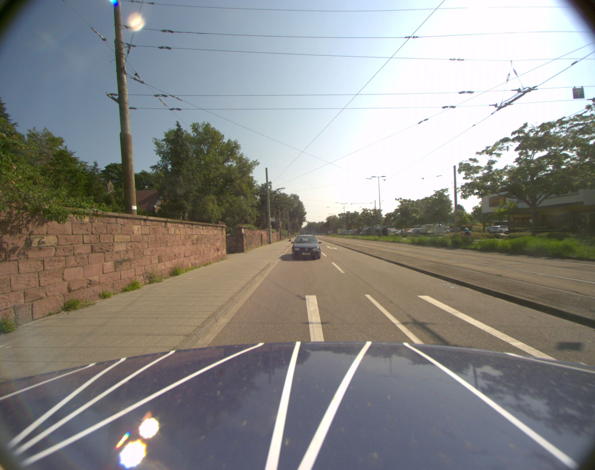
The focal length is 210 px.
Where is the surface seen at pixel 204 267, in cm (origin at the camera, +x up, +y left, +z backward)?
(-136, 425, -945)

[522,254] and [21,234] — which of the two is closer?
[21,234]

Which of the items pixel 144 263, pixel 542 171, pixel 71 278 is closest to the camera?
pixel 71 278

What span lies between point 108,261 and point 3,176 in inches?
95.5

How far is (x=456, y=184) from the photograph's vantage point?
29831 millimetres

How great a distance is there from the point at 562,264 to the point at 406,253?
22.5ft

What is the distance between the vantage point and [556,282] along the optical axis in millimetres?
6108

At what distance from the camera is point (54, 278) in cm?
378

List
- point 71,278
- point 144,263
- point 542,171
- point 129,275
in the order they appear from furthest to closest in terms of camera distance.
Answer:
1. point 542,171
2. point 144,263
3. point 129,275
4. point 71,278

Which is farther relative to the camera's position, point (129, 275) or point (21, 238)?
point (129, 275)

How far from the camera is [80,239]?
4266mm

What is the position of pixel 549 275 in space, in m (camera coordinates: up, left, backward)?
(-1.25, -8.40, -6.98)

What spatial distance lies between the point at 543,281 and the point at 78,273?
39.7 feet

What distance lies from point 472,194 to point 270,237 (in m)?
25.3

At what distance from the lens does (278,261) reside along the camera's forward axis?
12531mm

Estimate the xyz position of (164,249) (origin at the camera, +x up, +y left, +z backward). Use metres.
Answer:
(-0.41, 4.38, -6.84)

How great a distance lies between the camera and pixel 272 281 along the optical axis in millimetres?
7427

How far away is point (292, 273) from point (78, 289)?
603cm

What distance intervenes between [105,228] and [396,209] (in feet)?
179

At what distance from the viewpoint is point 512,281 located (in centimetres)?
627

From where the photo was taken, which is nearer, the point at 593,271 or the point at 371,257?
the point at 593,271

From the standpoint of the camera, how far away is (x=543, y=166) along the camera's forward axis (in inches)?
776

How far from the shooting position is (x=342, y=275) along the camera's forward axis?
8.22m
